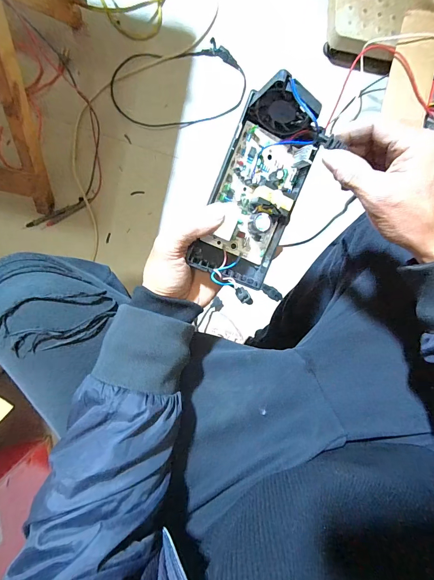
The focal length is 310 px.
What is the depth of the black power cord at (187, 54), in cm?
82.5
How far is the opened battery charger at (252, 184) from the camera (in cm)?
29.6
